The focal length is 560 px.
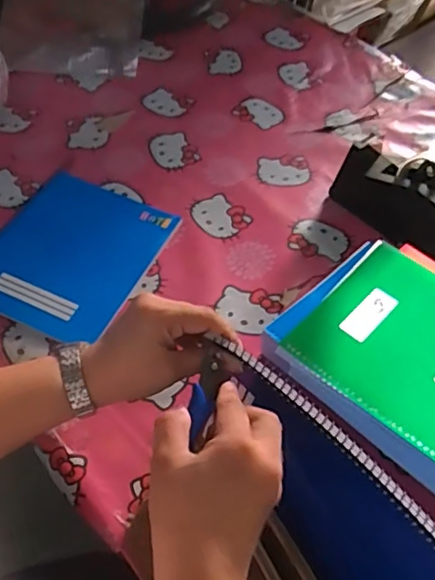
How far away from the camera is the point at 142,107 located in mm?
946

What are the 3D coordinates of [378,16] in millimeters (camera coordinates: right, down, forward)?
(372, -633, 1388)

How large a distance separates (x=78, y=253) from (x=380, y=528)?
0.486 meters

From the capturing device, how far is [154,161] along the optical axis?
2.840 ft

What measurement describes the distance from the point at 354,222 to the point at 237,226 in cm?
16.4

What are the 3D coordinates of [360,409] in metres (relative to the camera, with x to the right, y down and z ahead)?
(0.133, 0.111, 0.523)

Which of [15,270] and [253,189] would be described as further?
[253,189]

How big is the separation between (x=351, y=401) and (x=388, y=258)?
0.193 m

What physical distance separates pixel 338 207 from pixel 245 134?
0.210 m

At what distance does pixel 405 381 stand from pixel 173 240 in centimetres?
36.1

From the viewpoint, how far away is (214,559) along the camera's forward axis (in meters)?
0.303

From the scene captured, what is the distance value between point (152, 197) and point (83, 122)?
0.198 m

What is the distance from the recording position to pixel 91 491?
0.547m

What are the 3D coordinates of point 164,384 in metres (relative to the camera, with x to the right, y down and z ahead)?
(-0.041, 0.073, 0.423)

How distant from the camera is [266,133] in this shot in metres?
0.936

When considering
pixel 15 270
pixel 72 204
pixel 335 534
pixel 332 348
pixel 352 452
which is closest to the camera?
pixel 352 452

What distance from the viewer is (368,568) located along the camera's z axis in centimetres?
45.0

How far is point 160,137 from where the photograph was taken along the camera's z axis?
894 millimetres

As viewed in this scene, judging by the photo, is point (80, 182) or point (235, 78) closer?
point (80, 182)

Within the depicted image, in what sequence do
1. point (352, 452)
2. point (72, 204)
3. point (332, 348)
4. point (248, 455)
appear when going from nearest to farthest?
point (248, 455) < point (352, 452) < point (332, 348) < point (72, 204)

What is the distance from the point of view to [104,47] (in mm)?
1021

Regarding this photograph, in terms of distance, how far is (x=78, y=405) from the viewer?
41.5 centimetres

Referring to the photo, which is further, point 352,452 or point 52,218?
point 52,218
